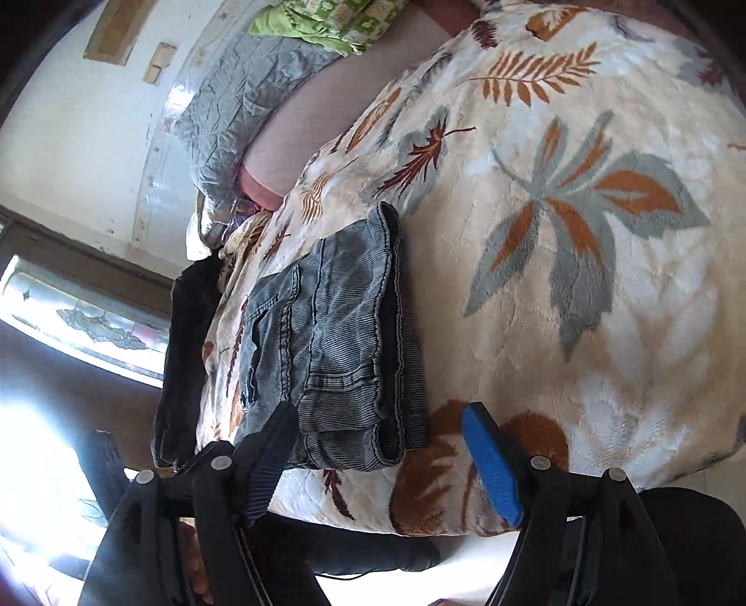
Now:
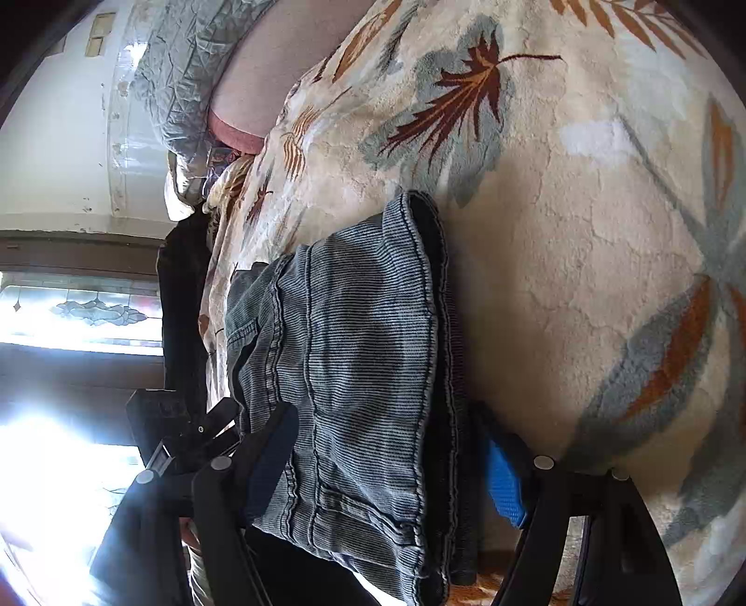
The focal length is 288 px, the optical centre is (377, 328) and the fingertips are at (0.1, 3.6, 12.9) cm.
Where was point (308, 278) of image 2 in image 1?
[321, 255]
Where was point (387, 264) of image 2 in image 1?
[368, 237]
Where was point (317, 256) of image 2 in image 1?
[329, 240]
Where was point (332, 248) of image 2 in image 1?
[338, 235]
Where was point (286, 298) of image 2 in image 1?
[304, 270]
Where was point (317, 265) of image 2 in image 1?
[329, 244]
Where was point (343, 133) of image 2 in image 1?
[350, 185]
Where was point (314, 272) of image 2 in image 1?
[326, 248]
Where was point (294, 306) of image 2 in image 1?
[310, 273]
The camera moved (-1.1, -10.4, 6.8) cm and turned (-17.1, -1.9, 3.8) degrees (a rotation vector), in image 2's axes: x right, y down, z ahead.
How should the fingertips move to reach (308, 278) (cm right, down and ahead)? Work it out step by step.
In image 1: (321, 255)
Lens distortion: small
With the camera's turn undone = (321, 255) rotated by (17.1, 1.9, -3.8) degrees = (316, 158)
Parallax in y = 158 − 278 = -120 px
Pixels from centre = 158 − 328 = -170 px
Depth = (focal length × move down − pixels from centre × move ahead) / parallax = (288 × (-10.4) − (-170) × 6.8) / (-120) = (-2995.2 − (-1156)) / (-120) = -1839.2 / (-120) = 15.3 cm
Right of the camera ≈ -3.8 cm
Down from the camera ≈ -2.8 cm
From the fingertips = (right, down, depth) − fingertips = (-3.8, -2.8, 15.3) − (0.1, 3.6, 12.9) = (-3.9, -6.4, 2.4) cm
Between the fingers? no
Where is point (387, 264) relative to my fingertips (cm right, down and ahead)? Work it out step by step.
In image 1: (368, 237)
Lens distortion: small
With the camera's turn undone = (368, 237) rotated by (17.1, 1.9, -3.8) degrees = (367, 130)
Parallax in y = 130 − 264 = -134 px
Pixels from centre = 130 − 328 = -198 px
Depth = (focal length × move down − pixels from centre × move ahead) / parallax = (288 × (-10.4) − (-198) × 6.8) / (-134) = (-2995.2 − (-1346.4)) / (-134) = -1648.8 / (-134) = 12.3 cm
Right of the camera = (x − centre x) × depth / focal length = (387 − 377) × 12.3 / 288 = 0.4 cm
Down from the camera = (y − centre y) × depth / focal length = (264 − 328) × 12.3 / 288 = -2.7 cm
From the fingertips = (right, down, depth) − fingertips = (0.4, -2.7, 12.3) − (0.1, 3.6, 12.9) = (0.3, -6.3, -0.6) cm
Between the fingers? no
